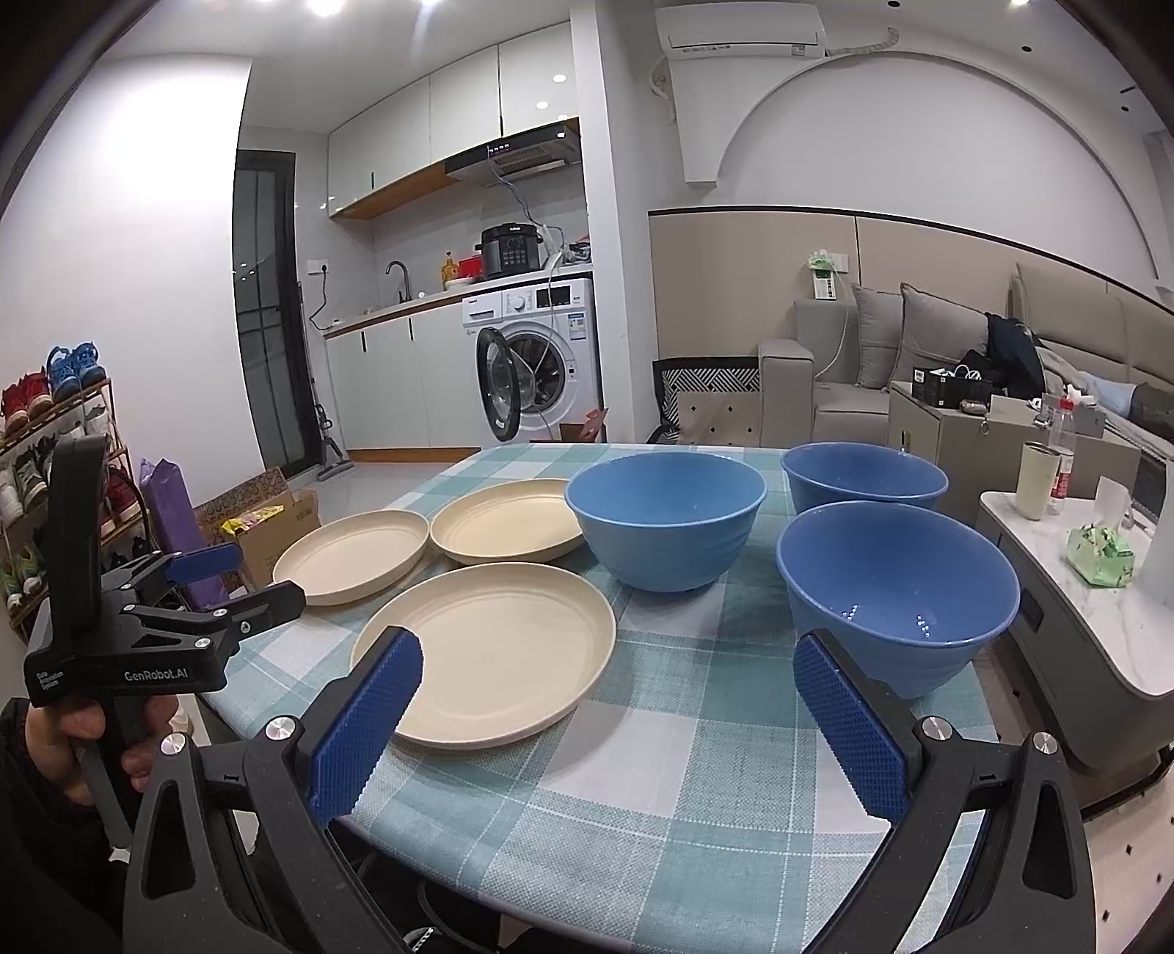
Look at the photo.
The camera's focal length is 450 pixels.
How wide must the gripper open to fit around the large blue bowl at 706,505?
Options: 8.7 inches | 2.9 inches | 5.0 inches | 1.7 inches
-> 5.0 inches
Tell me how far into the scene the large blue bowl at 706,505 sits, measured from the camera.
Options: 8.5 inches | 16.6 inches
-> 16.6 inches
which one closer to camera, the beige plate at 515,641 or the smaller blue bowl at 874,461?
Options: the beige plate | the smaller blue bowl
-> the beige plate
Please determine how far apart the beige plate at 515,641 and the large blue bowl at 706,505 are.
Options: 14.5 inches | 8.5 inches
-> 8.5 inches
